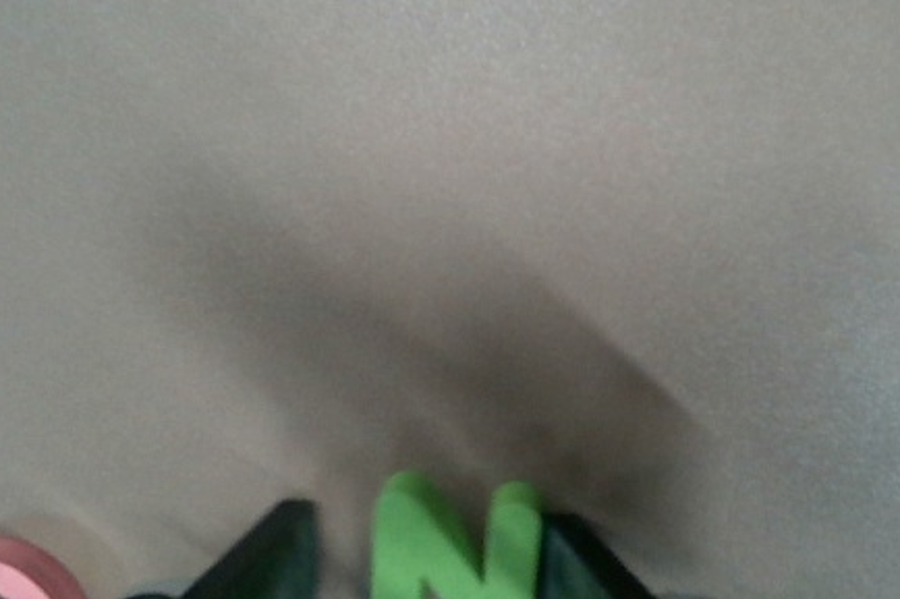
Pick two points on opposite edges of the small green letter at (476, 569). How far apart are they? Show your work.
Physical span ≈ 2.9 cm
Endpoints: (374, 560), (535, 575)
Span in the image = √((535 − 374)² + (575 − 560)²) = 162 px
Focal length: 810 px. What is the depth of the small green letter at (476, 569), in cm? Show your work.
Distance = focal length × physical span ÷ span in the image = 810 × 2.9 ÷ 162 = 14.5 cm
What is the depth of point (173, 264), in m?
0.144
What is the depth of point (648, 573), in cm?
14.8
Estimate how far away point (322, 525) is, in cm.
15.1
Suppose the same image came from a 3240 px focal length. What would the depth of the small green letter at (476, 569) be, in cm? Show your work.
Distance = focal length × physical span ÷ span in the image = 3240 × 2.9 ÷ 162 = 58.0 cm
